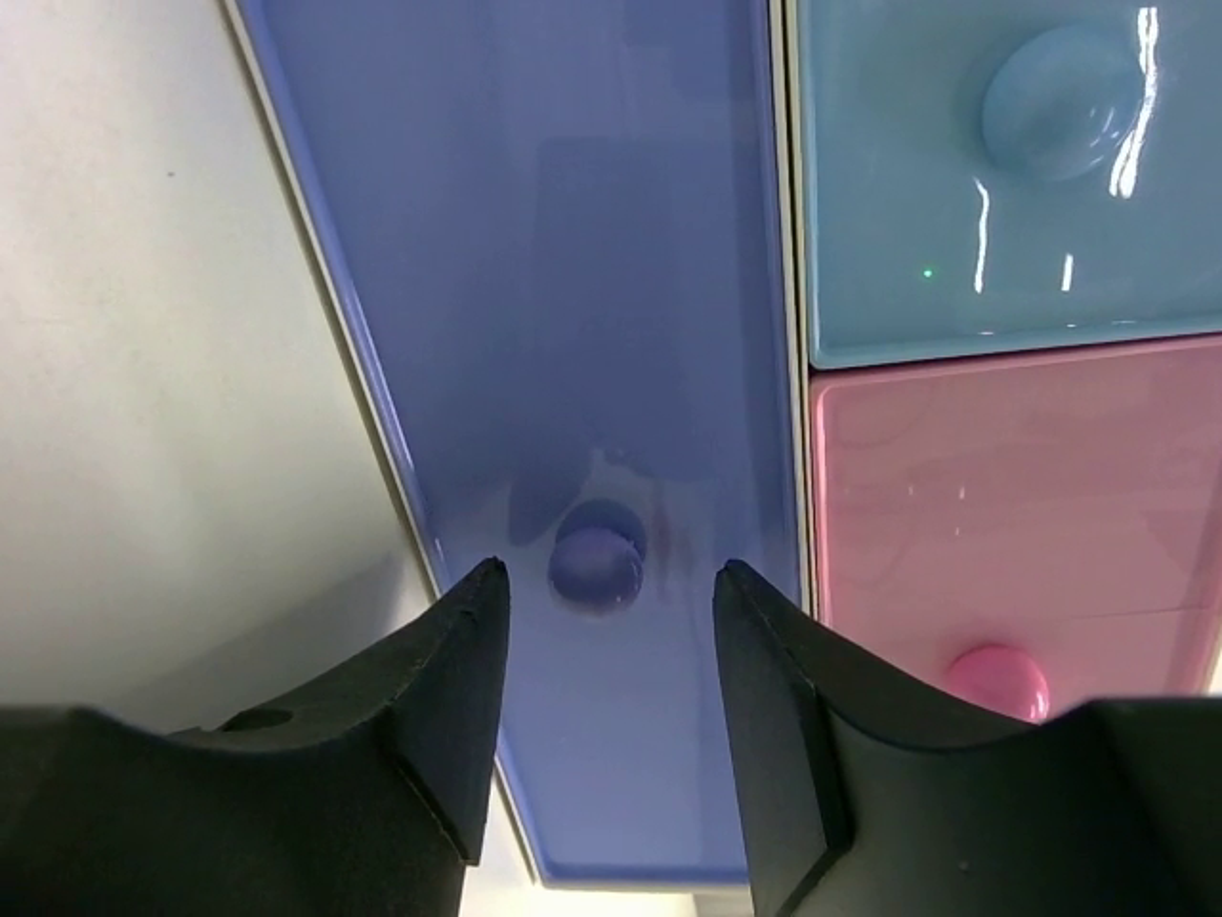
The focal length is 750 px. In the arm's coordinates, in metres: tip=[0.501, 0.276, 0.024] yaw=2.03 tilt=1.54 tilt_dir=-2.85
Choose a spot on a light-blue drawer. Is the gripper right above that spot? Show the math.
Light-blue drawer: at (974, 191)
Where the gripper would land: (610, 577)
Error right in the image: about -0.051 m (measured in the arm's xy plane; from this camera angle, the point appears right of the landing spot)
Error up in the image: about 0.034 m
Image right, in the arm's axes = (cos(yaw), sin(yaw)) = (cos(2.03), sin(2.03)) = (-0.443, 0.896)
Image up, in the arm's axes = (-sin(yaw), cos(yaw)) = (-0.896, -0.443)
Move = error right * image right + error up * image up = -0.051 * (-0.443, 0.896) + 0.034 * (-0.896, -0.443) = (-0.008, -0.061) m
Goal = tip + move = (0.501, 0.276) + (-0.008, -0.061) = (0.493, 0.215) m
Length of the move = sqrt((-0.008)^2 + (-0.061)^2) = 0.062 m
Lined up (within 0.02 m)? 0.062 >= 0.02, so no
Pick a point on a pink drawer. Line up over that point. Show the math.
Pink drawer: at (993, 497)
Where the gripper would land: (610, 577)
Error right in the image: about -0.003 m
Error up in the image: about 0.007 m
Image right, in the arm's axes = (cos(yaw), sin(yaw)) = (cos(2.03), sin(2.03)) = (-0.443, 0.896)
Image up, in the arm's axes = (-sin(yaw), cos(yaw)) = (-0.896, -0.443)
Move = error right * image right + error up * image up = -0.003 * (-0.443, 0.896) + 0.007 * (-0.896, -0.443) = (-0.005, -0.006) m
Goal = tip + move = (0.501, 0.276) + (-0.005, -0.006) = (0.496, 0.270) m
Length of the move = sqrt((-0.005)^2 + (-0.006)^2) = 0.008 m
Already lined up (within 0.02 m)? 0.008 < 0.02, so yes
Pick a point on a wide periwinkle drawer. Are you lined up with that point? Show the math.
Wide periwinkle drawer: at (554, 325)
Where the gripper would land: (610, 577)
Error right in the image: about -0.039 m
Error up in the image: about 0.031 m
Image right, in the arm's axes = (cos(yaw), sin(yaw)) = (cos(2.03), sin(2.03)) = (-0.443, 0.896)
Image up, in the arm's axes = (-sin(yaw), cos(yaw)) = (-0.896, -0.443)
Move = error right * image right + error up * image up = -0.039 * (-0.443, 0.896) + 0.031 * (-0.896, -0.443) = (-0.010, -0.049) m
Goal = tip + move = (0.501, 0.276) + (-0.010, -0.049) = (0.491, 0.227) m
Length of the move = sqrt((-0.010)^2 + (-0.049)^2) = 0.050 m
Lined up (within 0.02 m)? 0.050 >= 0.02, so no
